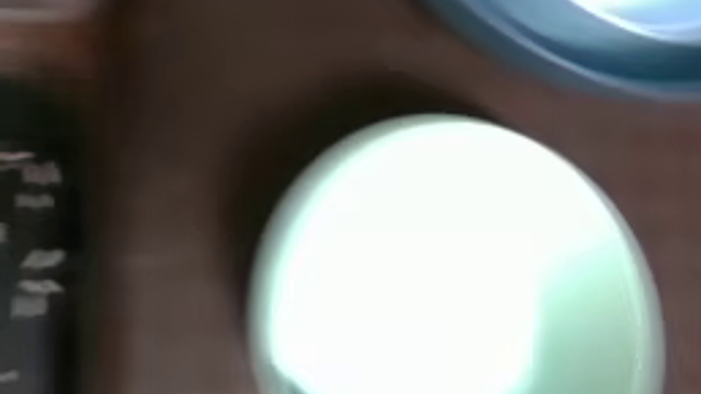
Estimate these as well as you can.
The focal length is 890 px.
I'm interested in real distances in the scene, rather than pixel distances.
[request] Measure the straight-line distance from the spot at (148,129) to the spot at (514,50). Roughly is fine. Tell me briefly.
[reply] It's about 12 cm.
[request] Report the depth value at the spot at (514,50). Roughly is fine. Tell me briefly.
[reply] It's roughly 28 cm from the lens.
[request] How distant is the spot at (520,91) from the spot at (340,216)? Roughly is fine. Tell me briefly.
[reply] They're about 9 cm apart.
[request] Does the spot at (148,129) or the spot at (555,145) sit farther from the camera? Tell me briefly.
[reply] The more distant is the spot at (555,145).
